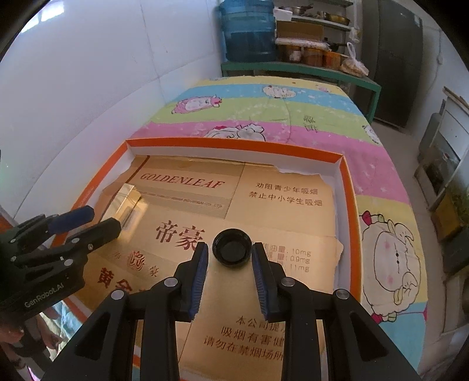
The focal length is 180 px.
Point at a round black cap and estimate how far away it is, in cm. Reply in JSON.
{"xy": [232, 248], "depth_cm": 13.9}
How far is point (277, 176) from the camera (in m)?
0.196
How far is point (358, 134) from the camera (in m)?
0.253
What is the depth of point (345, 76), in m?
0.570
